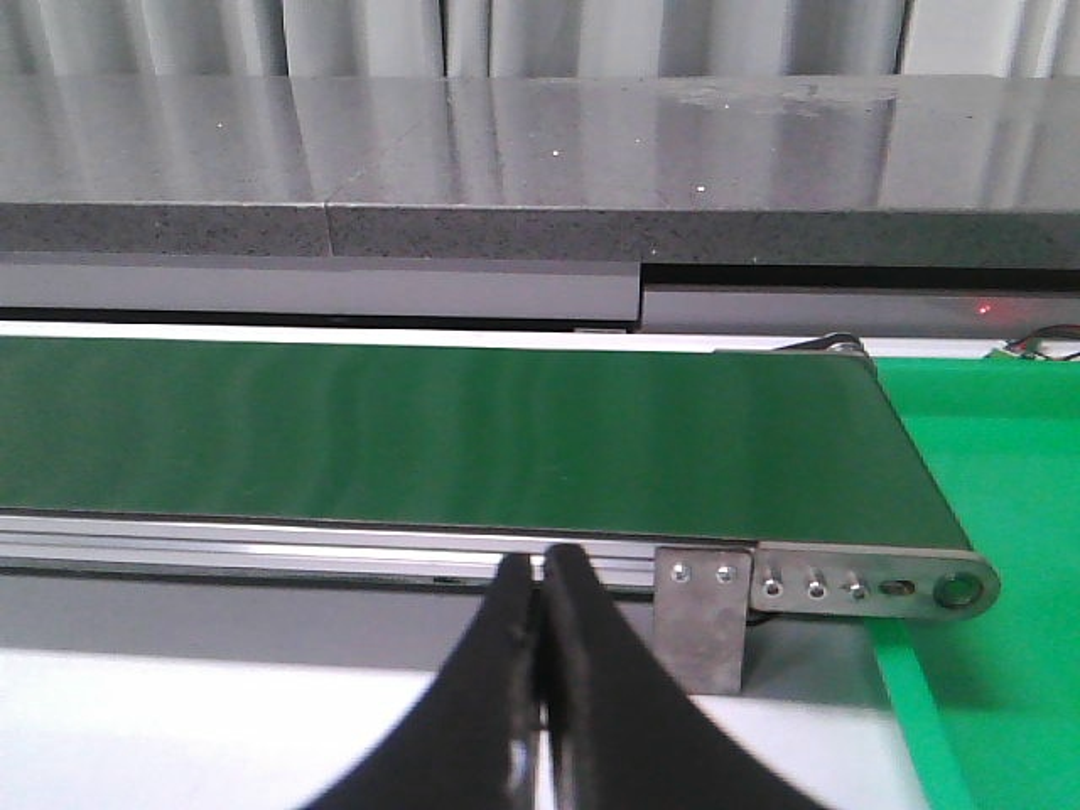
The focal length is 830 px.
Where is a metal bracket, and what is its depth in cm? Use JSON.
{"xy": [699, 583], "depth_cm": 29.6}
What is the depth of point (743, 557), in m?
0.29
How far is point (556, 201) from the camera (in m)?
0.58
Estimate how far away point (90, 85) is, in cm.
109.2
